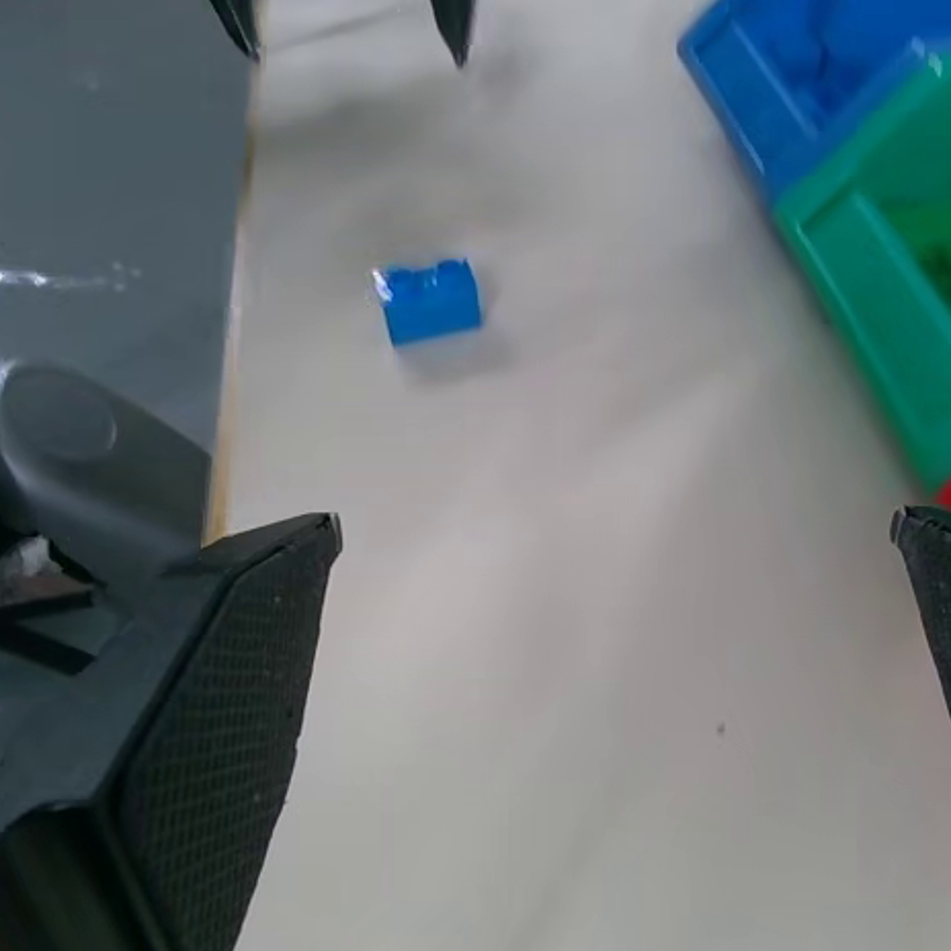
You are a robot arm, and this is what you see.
- Does the blue block have a width larger than 58mm?
(A) No
(B) Yes
- A
- Along the viewing direction, how far away is the blue block?
(A) 264mm
(B) 124mm
- A
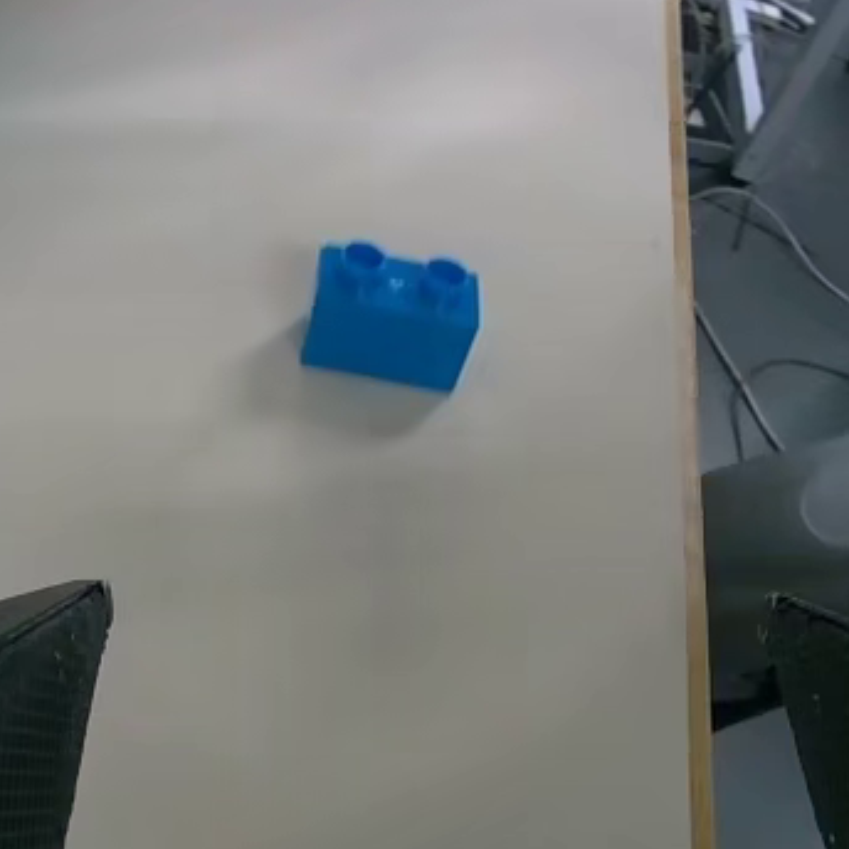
- Along the viewing direction, how far away is the blue block?
(A) 58mm
(B) 103mm
(C) 184mm
- C
